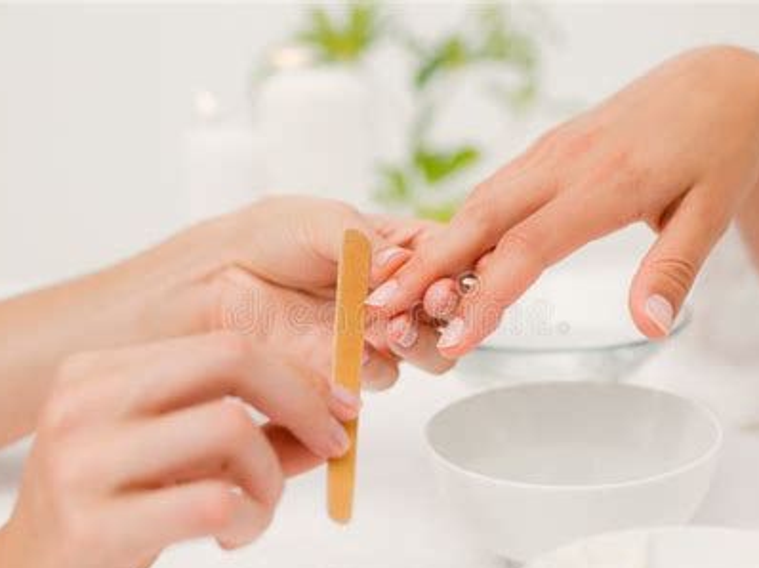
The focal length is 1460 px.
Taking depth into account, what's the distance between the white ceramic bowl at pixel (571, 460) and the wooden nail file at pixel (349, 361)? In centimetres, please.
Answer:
21.3 centimetres
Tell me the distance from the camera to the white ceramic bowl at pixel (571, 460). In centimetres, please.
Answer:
88.8 centimetres
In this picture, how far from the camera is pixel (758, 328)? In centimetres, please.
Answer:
102.8 centimetres
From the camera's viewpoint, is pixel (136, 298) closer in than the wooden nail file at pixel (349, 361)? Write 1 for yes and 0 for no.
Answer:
0
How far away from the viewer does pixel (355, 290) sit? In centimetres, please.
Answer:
75.0 centimetres
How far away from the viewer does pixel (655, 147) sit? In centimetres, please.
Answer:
87.3 centimetres
